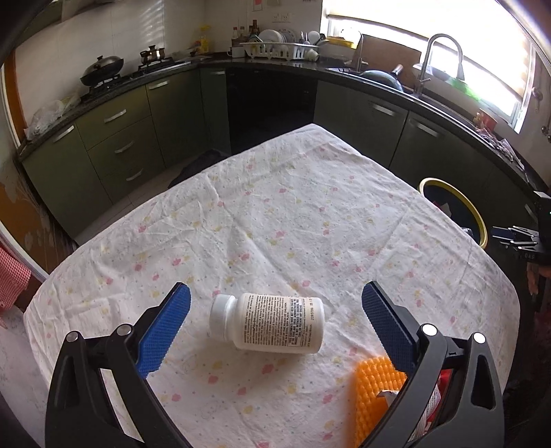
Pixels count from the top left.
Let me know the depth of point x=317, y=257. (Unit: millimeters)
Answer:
about 226 mm
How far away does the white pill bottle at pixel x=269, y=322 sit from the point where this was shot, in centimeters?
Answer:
about 13.8 cm
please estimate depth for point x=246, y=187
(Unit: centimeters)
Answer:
about 28.7 cm
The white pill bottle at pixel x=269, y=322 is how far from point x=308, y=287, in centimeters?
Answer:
about 7.6 cm
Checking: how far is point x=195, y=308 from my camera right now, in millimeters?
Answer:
about 184 mm
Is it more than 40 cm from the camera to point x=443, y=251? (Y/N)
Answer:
N
